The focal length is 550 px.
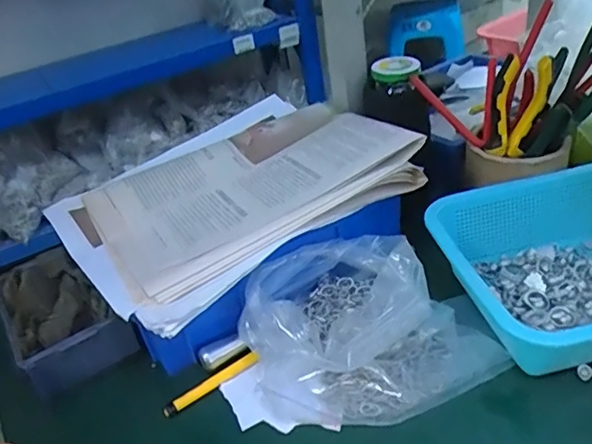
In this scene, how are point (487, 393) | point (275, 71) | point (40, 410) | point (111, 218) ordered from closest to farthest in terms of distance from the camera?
point (487, 393), point (40, 410), point (111, 218), point (275, 71)

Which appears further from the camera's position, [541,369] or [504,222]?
[504,222]

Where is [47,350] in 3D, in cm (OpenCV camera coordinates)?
(-20.7, 10.7, 45.8)

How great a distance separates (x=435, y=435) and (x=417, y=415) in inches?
0.80

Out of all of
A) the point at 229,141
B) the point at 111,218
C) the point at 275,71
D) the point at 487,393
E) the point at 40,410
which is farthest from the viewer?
the point at 275,71

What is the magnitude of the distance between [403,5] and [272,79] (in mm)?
572

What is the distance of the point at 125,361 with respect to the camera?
1.656ft

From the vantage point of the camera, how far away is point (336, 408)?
0.419 meters

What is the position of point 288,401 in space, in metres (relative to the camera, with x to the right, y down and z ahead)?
(-0.006, 0.140, 0.427)

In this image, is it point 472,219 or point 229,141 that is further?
point 229,141

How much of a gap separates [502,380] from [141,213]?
341 millimetres

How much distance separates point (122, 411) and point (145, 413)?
2.0 cm

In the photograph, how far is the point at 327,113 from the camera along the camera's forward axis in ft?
1.867

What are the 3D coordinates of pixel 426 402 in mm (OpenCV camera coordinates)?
(99, 137, 416)

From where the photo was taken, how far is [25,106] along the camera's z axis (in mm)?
2126

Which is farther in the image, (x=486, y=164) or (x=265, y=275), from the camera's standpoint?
(x=486, y=164)

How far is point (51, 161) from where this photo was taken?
2.343 metres

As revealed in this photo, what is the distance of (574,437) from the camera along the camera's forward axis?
380mm

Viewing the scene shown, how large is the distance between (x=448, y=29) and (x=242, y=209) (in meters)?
1.700

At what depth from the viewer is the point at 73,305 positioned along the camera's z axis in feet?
1.638

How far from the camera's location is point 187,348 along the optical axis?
1.571 feet

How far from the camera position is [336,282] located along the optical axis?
19.37 inches

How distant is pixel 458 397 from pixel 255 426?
0.517 ft
